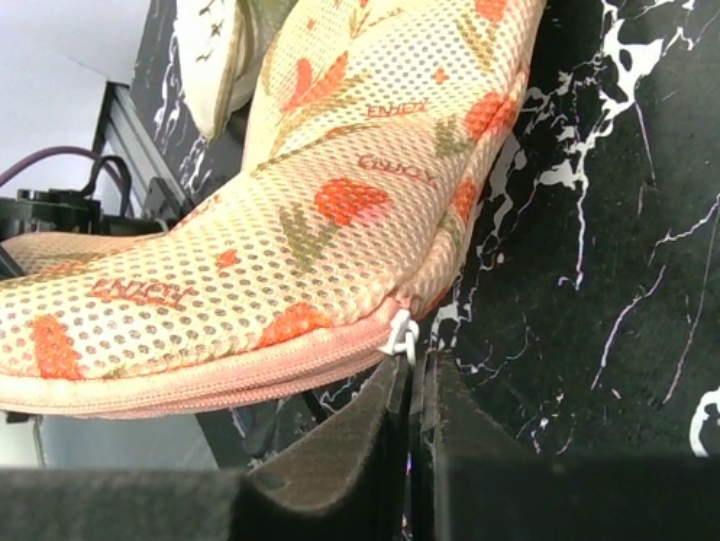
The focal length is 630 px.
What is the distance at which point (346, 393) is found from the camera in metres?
0.359

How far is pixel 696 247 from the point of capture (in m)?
0.199

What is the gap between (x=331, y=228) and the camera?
0.151m

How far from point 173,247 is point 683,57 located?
18.0cm

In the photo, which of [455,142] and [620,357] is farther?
[620,357]

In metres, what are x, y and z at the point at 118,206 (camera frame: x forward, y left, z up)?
(0.732, 0.260, 0.069)

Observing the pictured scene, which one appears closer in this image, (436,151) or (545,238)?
(436,151)

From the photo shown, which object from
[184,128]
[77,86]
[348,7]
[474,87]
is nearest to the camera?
[474,87]

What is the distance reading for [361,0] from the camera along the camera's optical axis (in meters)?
0.266

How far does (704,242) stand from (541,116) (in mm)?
92

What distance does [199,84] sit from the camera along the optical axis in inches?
19.88

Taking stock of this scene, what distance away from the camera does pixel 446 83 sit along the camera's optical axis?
8.07 inches

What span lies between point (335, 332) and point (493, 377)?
148 mm

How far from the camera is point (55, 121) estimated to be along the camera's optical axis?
2.569 feet

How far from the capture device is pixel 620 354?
0.218 metres

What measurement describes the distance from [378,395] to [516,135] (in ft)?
0.627

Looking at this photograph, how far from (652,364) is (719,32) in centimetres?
11.6

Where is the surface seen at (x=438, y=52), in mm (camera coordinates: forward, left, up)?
(211, -27, 73)

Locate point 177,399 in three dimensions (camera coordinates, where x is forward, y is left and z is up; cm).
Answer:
(13.8, 3.8, -2.7)

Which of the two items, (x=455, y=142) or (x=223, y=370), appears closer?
(x=223, y=370)

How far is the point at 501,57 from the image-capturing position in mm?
205

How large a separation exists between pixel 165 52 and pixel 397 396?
63.8 cm

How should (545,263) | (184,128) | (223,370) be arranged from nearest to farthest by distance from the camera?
(223,370)
(545,263)
(184,128)
